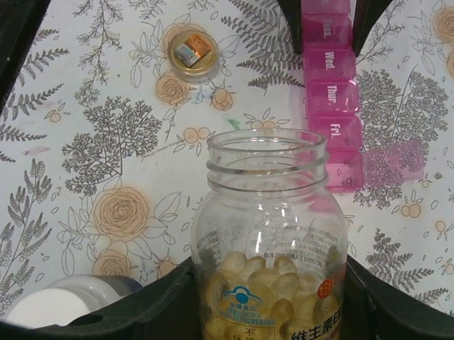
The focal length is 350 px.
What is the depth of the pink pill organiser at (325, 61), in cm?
26.9
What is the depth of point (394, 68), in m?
0.293
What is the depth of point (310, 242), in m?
0.096
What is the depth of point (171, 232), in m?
0.250
